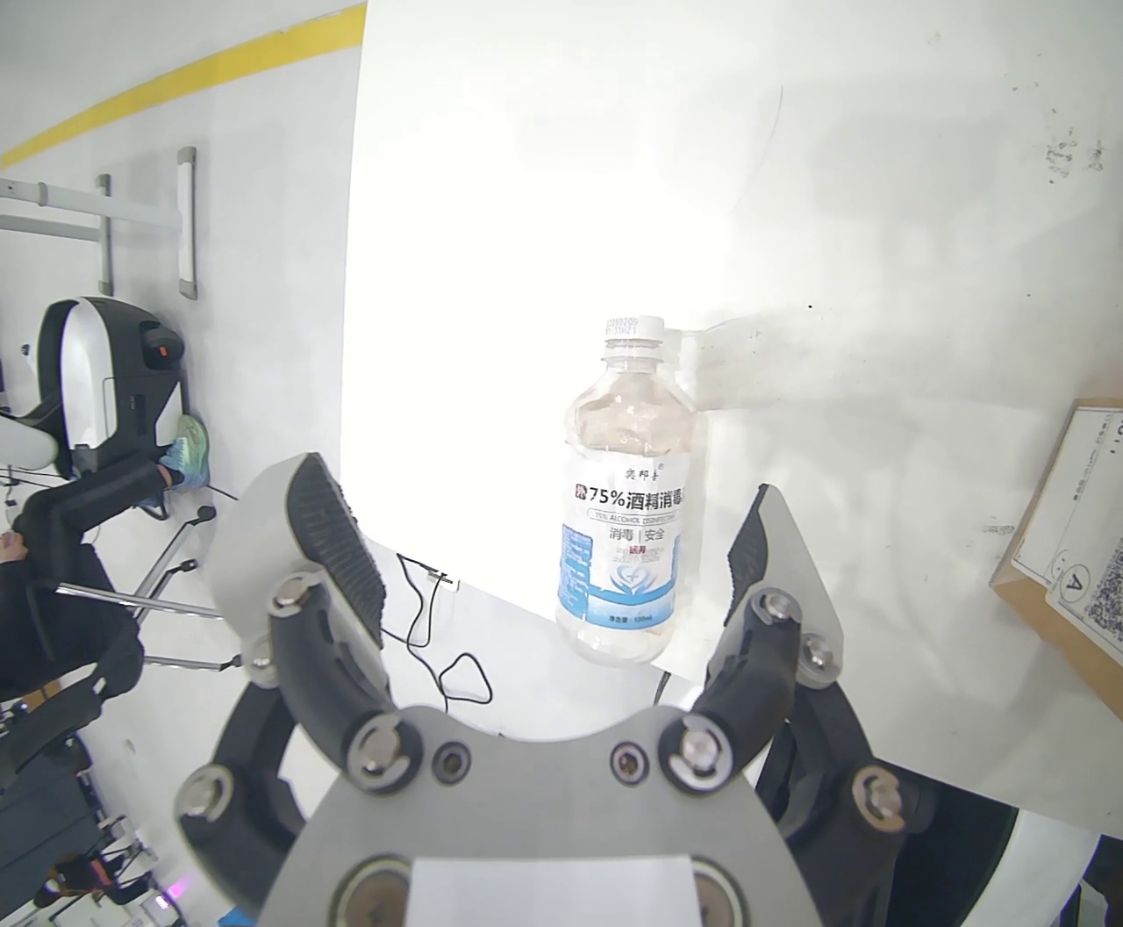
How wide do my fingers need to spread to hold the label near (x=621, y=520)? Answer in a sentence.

The width of the label near (x=621, y=520) is 5.9 centimeters.

